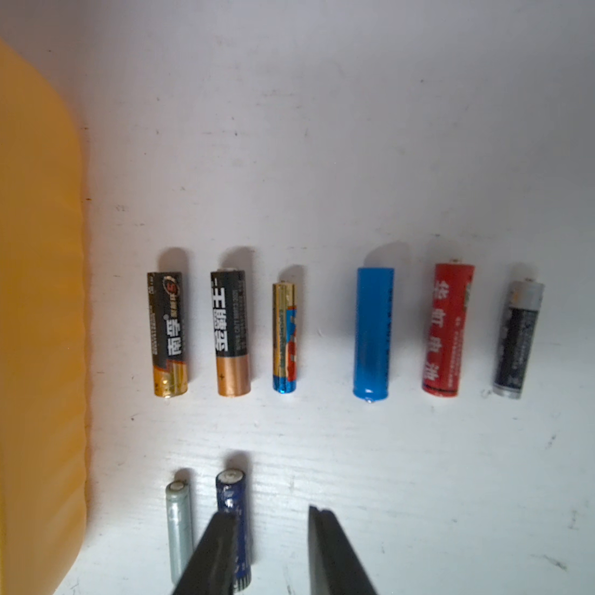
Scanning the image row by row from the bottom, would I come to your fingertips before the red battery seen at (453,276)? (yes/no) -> Yes.
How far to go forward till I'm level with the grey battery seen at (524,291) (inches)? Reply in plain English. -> To be level with the grey battery seen at (524,291), the gripper must still advance 2.5 in.
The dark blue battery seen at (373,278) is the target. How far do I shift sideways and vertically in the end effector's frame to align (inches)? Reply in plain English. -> To center the dark blue battery seen at (373,278) on the tool axis, the gripper moves 1.5 in to the right and 1.6 in up.
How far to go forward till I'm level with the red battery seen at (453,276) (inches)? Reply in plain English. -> To be level with the red battery seen at (453,276), the gripper must still advance 2.5 in.
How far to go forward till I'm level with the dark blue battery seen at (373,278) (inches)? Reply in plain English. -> To be level with the dark blue battery seen at (373,278), the gripper must still advance 2.6 in.
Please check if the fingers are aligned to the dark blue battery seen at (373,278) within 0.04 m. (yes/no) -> No.
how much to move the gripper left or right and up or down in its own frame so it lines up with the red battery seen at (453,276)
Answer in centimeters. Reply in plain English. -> The alignment correction needed for the red battery seen at (453,276) in gripper coordinates is 6.7 cm to the right and 4.3 cm up.
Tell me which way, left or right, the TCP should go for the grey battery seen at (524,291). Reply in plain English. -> From the hand's current position, the grey battery seen at (524,291) is to the right.
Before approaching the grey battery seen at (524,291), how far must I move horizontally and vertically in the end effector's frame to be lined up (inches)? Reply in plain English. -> In the tool frame, pointing the fingers straight at the grey battery seen at (524,291) calls for a shift of 3.7 in to the right and 1.5 in up.
